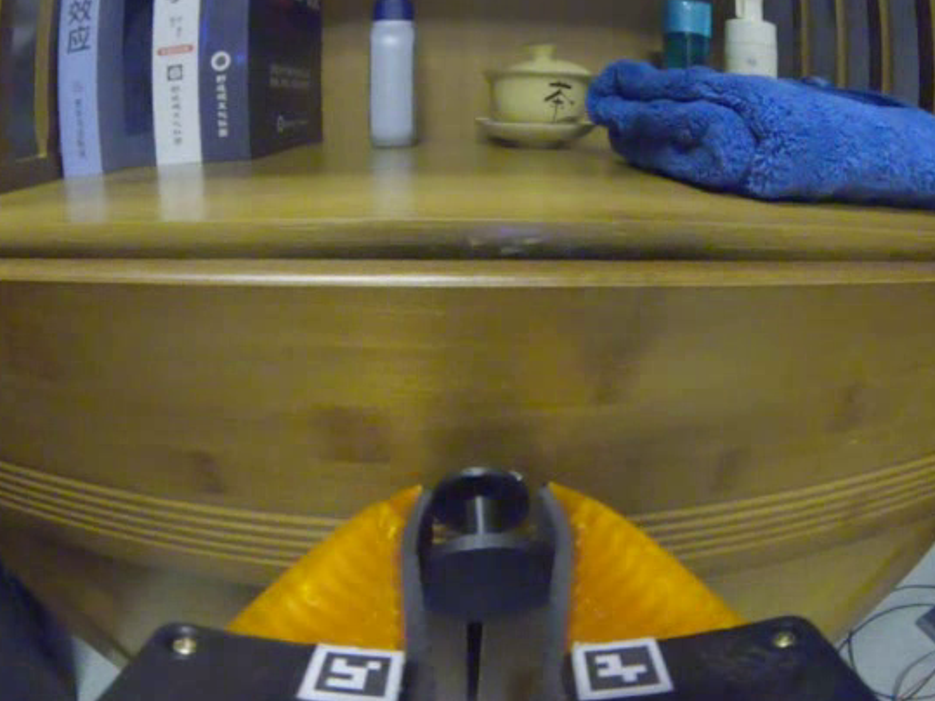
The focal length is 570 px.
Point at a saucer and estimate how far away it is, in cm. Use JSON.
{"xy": [509, 131], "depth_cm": 37.2}
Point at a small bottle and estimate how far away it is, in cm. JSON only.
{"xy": [392, 122], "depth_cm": 37.3}
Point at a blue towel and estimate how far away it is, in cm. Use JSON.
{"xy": [746, 136], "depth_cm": 18.6}
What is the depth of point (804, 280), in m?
0.144
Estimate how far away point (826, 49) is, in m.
0.337
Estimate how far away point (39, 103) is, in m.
0.249
